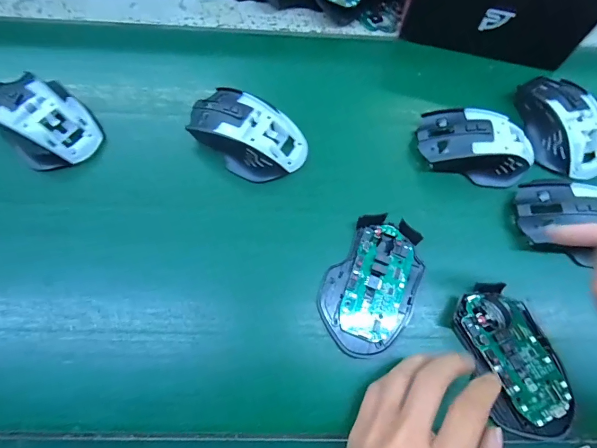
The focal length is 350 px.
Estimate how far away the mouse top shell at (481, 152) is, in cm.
33.5
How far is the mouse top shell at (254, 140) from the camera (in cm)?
33.8
